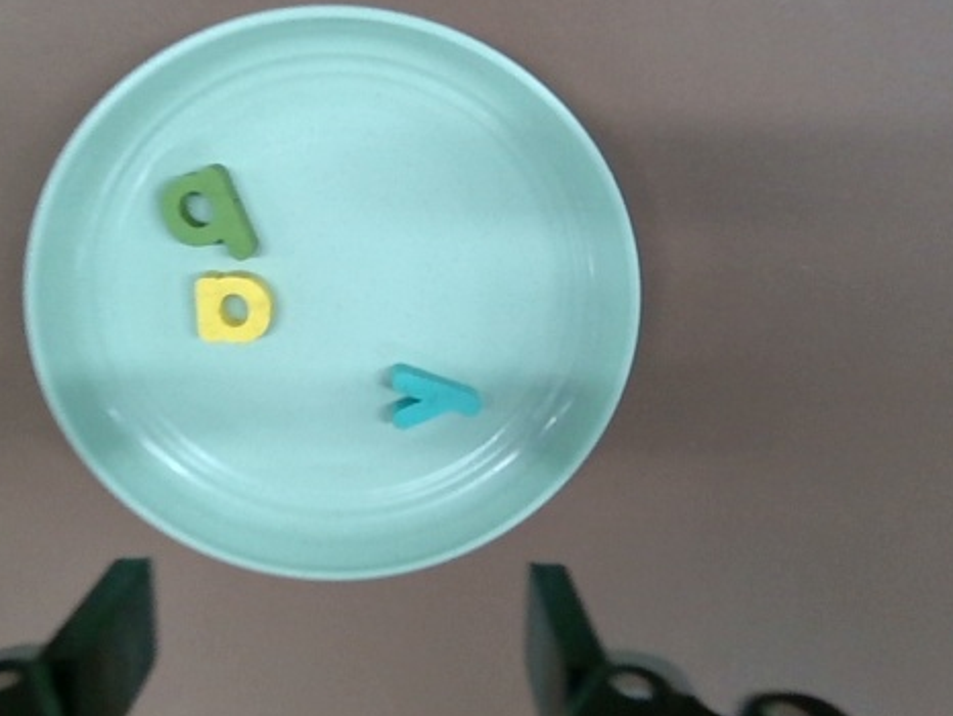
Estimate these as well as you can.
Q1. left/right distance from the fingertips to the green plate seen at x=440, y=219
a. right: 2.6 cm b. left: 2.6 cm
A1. a

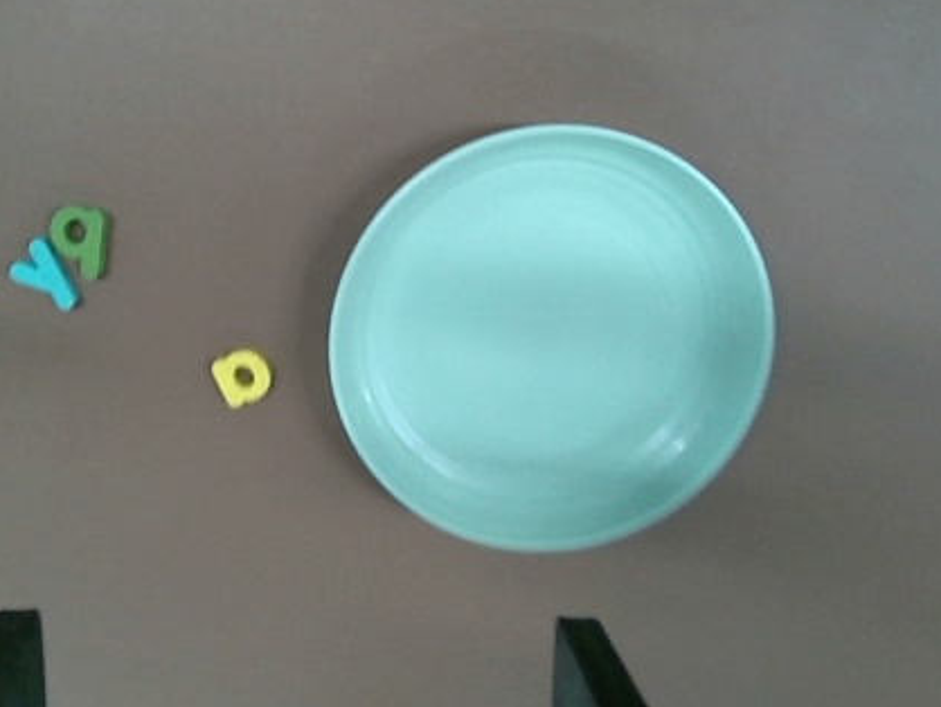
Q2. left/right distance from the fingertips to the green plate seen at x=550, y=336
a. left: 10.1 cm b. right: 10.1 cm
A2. b

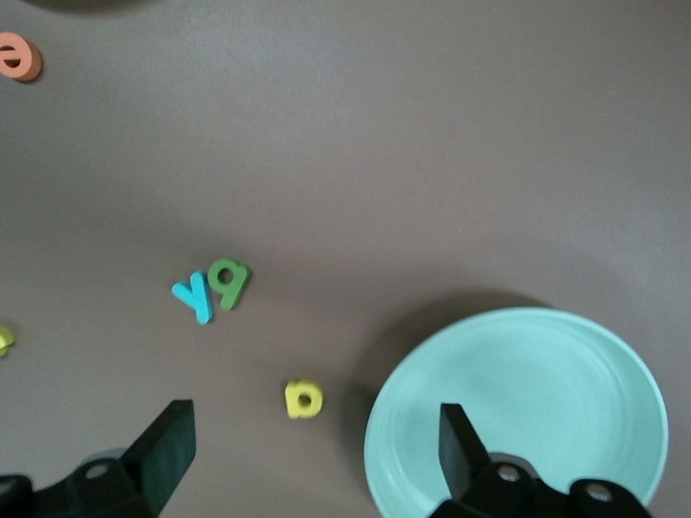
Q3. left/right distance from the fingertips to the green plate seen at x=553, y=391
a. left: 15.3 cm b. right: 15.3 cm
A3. b

